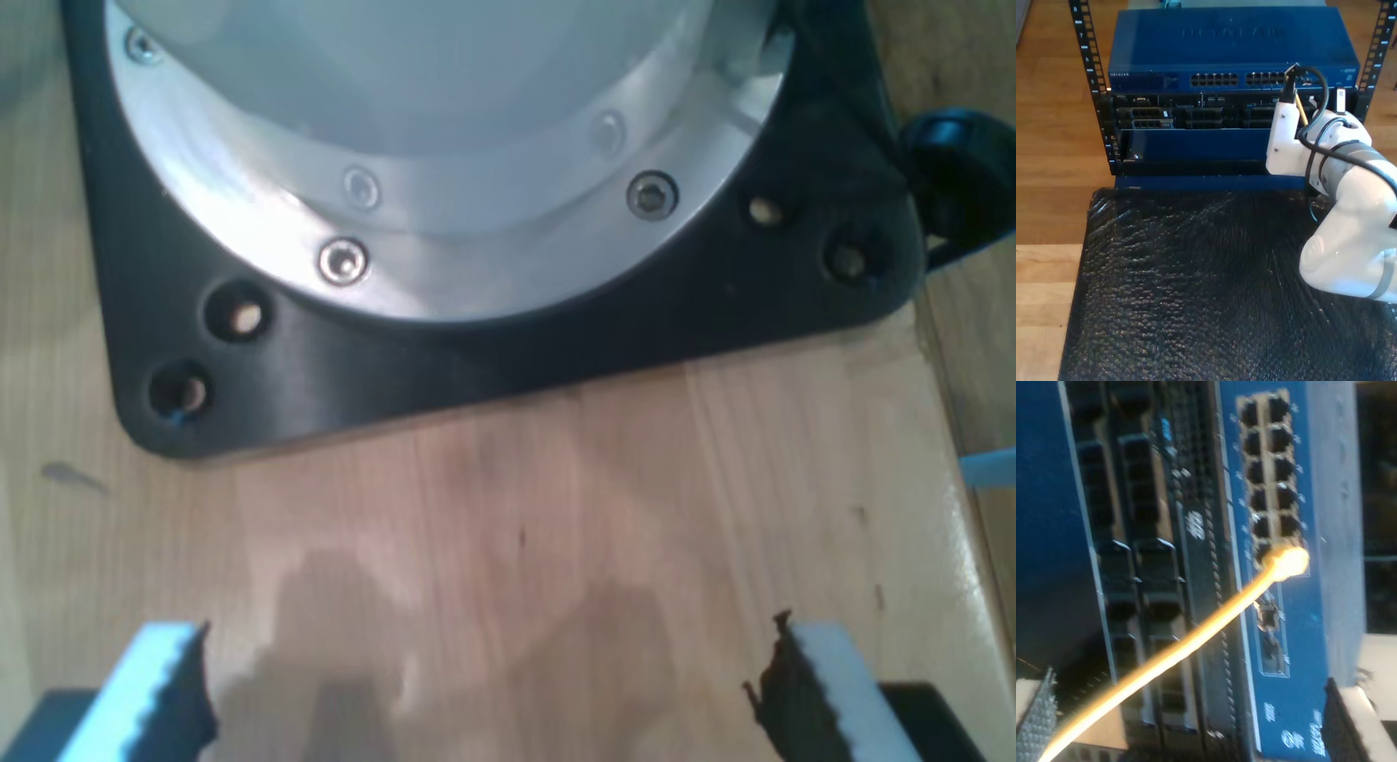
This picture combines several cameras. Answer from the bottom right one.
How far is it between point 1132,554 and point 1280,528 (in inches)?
3.32

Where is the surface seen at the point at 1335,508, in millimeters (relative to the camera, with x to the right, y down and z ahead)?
(79, -39, 301)

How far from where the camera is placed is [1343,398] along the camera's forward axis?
34.8cm

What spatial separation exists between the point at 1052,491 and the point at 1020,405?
79 millimetres

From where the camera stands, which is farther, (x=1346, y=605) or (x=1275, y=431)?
(x=1346, y=605)

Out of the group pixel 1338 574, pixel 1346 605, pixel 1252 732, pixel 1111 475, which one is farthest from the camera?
pixel 1346 605

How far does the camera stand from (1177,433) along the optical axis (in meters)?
0.248

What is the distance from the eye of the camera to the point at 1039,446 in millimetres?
438

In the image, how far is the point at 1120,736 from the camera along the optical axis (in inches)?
12.31

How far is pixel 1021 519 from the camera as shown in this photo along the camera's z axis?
1.371 ft

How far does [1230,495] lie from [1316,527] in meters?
0.048

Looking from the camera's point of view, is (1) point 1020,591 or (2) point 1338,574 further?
(1) point 1020,591

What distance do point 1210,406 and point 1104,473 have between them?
0.068m

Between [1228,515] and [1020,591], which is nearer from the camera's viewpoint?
[1228,515]

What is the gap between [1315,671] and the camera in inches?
10.46

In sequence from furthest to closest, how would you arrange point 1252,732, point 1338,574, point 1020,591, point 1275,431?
point 1020,591
point 1338,574
point 1252,732
point 1275,431

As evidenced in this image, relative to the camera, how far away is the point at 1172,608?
0.902 ft

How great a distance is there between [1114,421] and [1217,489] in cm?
6.5

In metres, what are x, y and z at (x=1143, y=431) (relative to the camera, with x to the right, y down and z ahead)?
(-0.033, -0.072, 0.251)

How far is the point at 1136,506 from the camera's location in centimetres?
26.3

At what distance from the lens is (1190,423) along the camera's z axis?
246 mm

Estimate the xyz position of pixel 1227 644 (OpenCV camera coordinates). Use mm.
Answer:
(12, 40, 270)

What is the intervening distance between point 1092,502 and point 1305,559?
0.122 m
